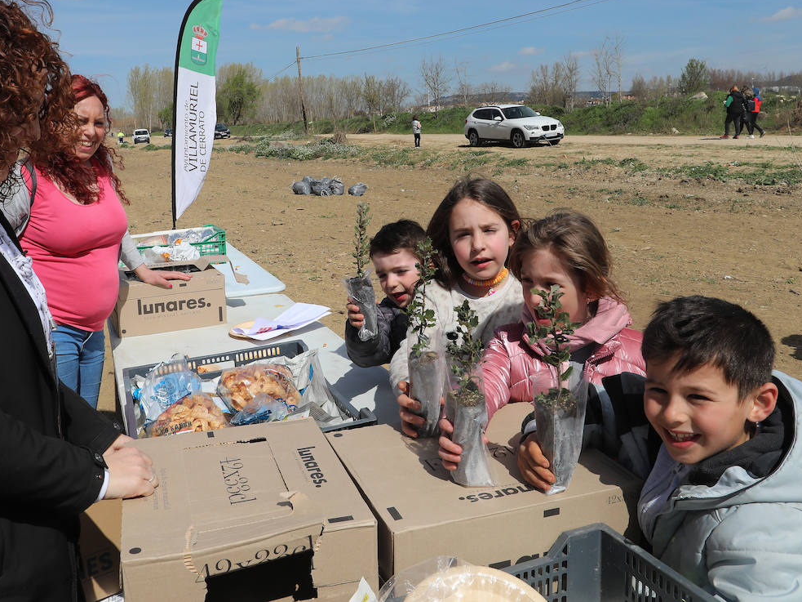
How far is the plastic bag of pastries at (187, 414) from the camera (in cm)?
184.1
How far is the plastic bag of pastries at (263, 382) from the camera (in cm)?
209.6
